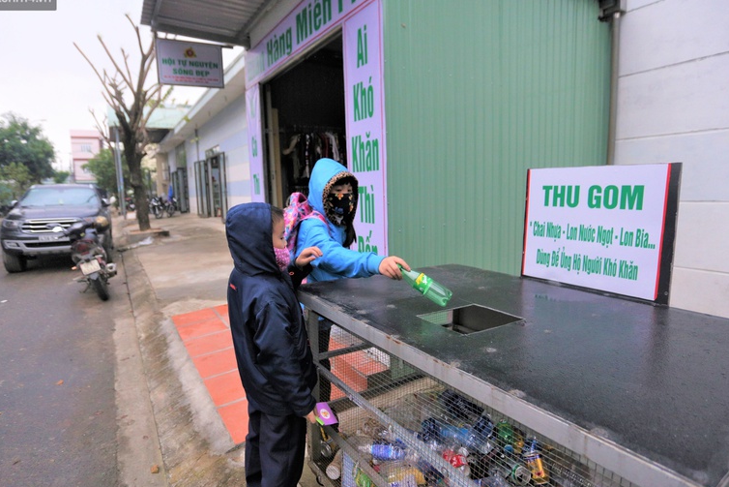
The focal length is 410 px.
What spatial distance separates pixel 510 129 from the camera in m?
4.02

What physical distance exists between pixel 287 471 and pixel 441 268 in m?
1.38

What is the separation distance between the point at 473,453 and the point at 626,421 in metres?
0.71

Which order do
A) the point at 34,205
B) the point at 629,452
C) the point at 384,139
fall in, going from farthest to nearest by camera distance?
the point at 34,205 → the point at 384,139 → the point at 629,452

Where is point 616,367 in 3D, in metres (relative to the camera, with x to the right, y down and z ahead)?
(0.70, 0.34, 1.14)

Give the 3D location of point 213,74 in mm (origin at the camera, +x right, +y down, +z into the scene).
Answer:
(-2249, -2509, 6072)

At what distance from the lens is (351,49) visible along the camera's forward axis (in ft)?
11.2

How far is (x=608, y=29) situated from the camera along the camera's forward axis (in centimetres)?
474

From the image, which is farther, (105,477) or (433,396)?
(105,477)

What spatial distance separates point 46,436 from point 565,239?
371 centimetres

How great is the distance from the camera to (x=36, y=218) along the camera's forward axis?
7.50 m

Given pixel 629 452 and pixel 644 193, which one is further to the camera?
pixel 644 193

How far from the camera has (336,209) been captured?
2.31 meters

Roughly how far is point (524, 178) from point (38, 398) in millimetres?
4883

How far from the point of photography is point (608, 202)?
6.06 feet

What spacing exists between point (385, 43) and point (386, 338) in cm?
245

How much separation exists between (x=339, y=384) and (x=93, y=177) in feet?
113

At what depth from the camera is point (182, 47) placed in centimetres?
575

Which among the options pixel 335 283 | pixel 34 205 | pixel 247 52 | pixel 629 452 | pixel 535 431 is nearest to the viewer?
pixel 629 452

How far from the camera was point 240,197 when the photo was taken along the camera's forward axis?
42.8ft

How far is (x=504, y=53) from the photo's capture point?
385 cm

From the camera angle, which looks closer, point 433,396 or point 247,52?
point 433,396

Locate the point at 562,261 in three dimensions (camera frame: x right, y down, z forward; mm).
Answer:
(974, 91, 2037)
